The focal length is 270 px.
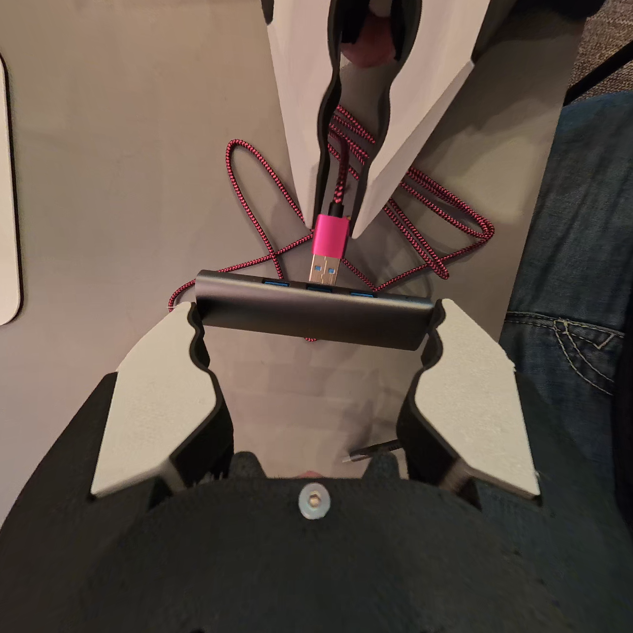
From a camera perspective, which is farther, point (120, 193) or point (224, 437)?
point (120, 193)

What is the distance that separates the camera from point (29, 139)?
0.210m

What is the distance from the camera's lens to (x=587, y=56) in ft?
2.560

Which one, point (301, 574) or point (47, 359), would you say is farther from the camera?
point (47, 359)

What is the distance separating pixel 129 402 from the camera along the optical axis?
72 millimetres

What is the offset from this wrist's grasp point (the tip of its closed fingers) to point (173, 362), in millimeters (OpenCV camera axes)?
(-46, 25, -58)

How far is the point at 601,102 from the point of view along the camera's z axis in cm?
24.9

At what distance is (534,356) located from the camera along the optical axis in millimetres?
240

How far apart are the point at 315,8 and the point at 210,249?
166 millimetres

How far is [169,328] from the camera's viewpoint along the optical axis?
0.100 meters

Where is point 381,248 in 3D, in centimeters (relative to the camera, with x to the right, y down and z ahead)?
(5.2, -5.4, 21.2)

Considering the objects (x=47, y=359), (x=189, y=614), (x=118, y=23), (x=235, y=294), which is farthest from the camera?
(x=47, y=359)

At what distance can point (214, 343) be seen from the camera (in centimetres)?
23.0

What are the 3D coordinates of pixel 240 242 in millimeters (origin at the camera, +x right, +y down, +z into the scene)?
(-62, -60, 216)

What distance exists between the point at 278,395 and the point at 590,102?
406 mm

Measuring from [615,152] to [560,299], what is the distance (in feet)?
0.453

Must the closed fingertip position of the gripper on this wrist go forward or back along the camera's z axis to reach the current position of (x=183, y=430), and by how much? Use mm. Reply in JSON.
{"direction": "back", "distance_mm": 78}

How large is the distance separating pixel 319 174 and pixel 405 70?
40 mm

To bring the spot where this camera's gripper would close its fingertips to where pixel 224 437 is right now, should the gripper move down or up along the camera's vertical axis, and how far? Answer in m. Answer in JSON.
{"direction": "down", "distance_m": 0.044}

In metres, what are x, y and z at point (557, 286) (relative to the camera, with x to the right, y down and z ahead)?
(0.216, -0.027, 0.238)

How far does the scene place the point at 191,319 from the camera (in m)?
0.106

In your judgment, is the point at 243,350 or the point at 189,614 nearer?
the point at 189,614

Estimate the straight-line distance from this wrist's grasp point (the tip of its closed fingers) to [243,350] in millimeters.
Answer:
115

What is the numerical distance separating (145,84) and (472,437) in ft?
0.975

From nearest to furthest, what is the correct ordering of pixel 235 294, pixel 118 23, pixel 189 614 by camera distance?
1. pixel 189 614
2. pixel 235 294
3. pixel 118 23

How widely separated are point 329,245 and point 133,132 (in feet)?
0.686

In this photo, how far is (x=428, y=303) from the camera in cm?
12.3
